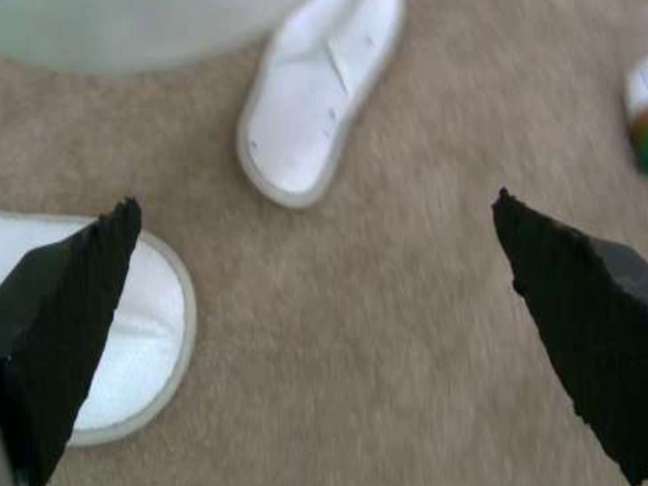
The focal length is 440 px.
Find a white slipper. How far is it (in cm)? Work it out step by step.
Position in the image: (327, 55)
Edge pixels: (267, 47), (366, 95)
Apparent span = √((366 - 267)² + (95 - 47)²) = 110 px
Real span ≈ 10.2 cm
Distance = focal length · real span / apparent span = 440 · 10.2 / 110 = 40.8 cm
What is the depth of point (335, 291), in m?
0.36
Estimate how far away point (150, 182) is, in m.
0.37
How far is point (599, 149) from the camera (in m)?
0.48
